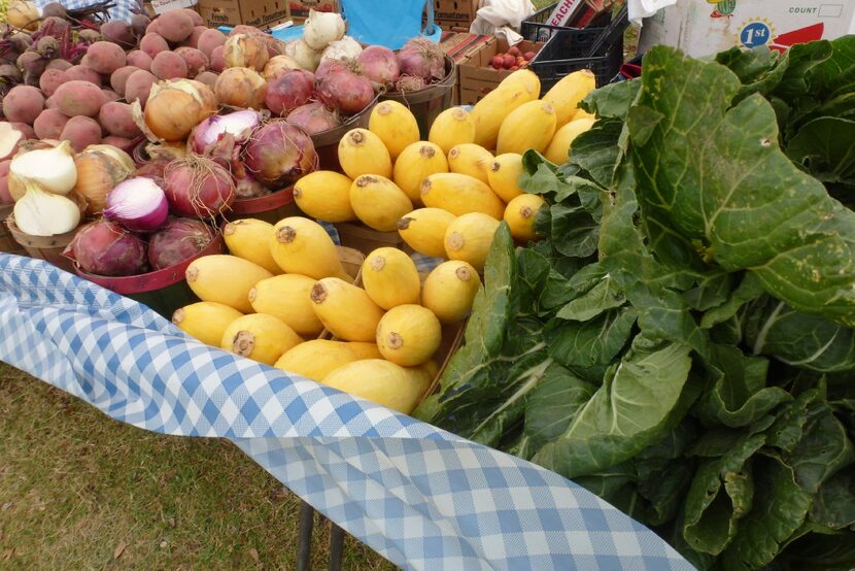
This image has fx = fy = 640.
From one end to the other, the red potato at x=79, y=98 is roughly 8.6 cm.
At its longest, the red onion at x=107, y=250 measures roughly 9.6 cm.
The width of the red potato at x=79, y=98 is 5.6 cm.
